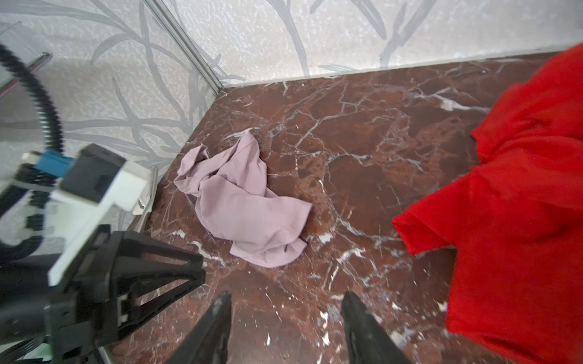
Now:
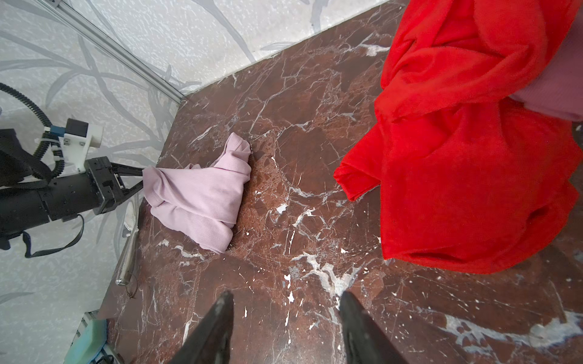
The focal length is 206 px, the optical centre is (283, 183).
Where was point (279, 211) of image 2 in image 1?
[322, 240]
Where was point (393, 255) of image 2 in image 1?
[460, 332]
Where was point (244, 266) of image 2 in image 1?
[272, 288]
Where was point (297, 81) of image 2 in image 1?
[357, 110]
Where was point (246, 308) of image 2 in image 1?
[269, 335]
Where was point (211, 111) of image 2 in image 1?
[254, 112]
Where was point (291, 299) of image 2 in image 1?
[325, 341]
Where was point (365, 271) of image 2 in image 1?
[420, 337]
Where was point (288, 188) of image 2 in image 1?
[335, 218]
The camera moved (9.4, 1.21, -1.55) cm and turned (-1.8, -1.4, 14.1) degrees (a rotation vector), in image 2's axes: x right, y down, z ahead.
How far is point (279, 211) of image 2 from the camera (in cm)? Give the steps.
In image 1: (322, 240)
Lens distortion: small
With the camera's turn undone = (322, 240) rotated by (1.8, 1.4, -14.1) degrees = (339, 222)
Parallax in x = 339 − 279 = 60 px
Pixels from centre = 339 − 283 = 56 px
Depth = (focal length × move right − pixels from centre × move ahead) ÷ parallax = (206 × 9.4 − 56 × (-1.55)) ÷ 60 = (1936.4 − (-86.8)) ÷ 60 = 2023.2 ÷ 60 = 33.7 cm
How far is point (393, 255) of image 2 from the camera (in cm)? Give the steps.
In image 1: (460, 332)
Lens distortion: small, but non-square pixels can throw off triangulation
Estimated depth ≈ 22.0 cm
